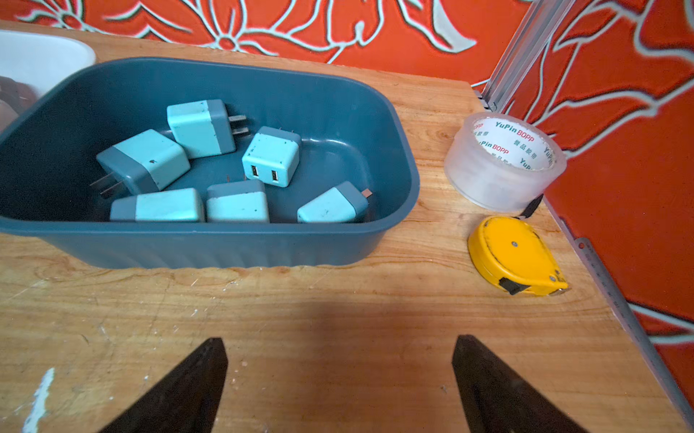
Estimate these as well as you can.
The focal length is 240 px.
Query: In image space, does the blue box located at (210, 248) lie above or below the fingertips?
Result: above
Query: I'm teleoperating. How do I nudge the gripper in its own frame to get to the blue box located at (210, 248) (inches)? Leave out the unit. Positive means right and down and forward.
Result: [-3.0, -0.2, 2.2]
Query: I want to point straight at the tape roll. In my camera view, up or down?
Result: up
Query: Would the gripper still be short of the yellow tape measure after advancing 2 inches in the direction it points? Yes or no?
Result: yes
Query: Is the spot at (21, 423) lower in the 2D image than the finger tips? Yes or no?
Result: yes
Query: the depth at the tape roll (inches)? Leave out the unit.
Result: 8.5
